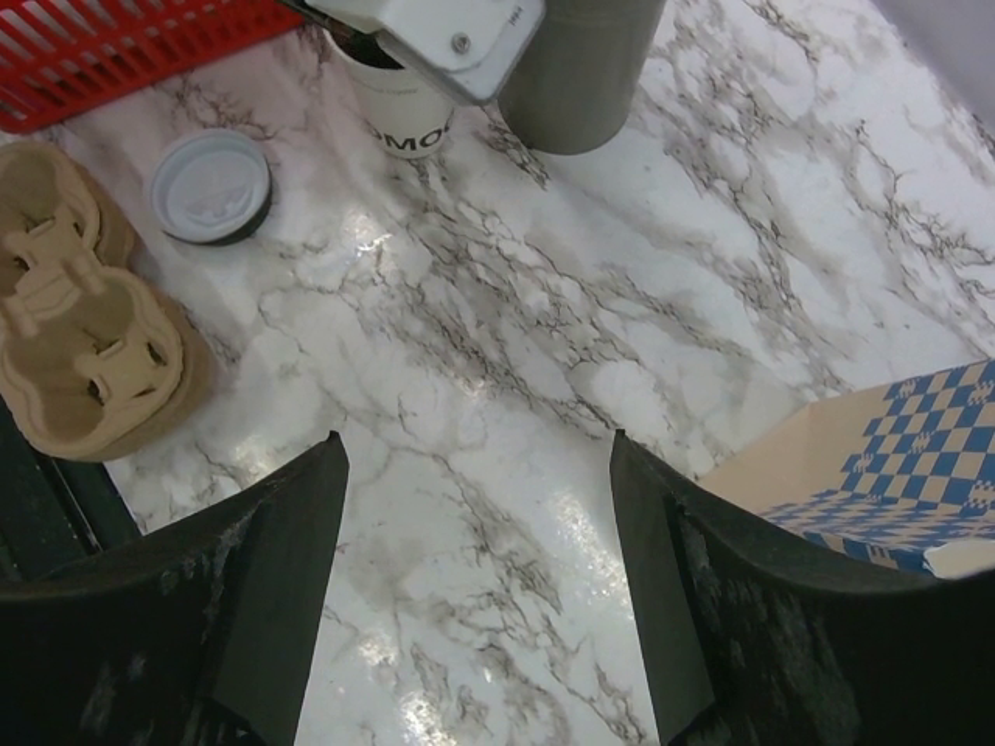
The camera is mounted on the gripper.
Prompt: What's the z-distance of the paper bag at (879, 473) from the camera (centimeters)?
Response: 29.1 cm

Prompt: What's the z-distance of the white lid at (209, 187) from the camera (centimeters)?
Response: 45.5 cm

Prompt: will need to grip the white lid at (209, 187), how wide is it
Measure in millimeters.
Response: 87 mm

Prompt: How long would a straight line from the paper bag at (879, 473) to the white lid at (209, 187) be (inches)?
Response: 18.6 in

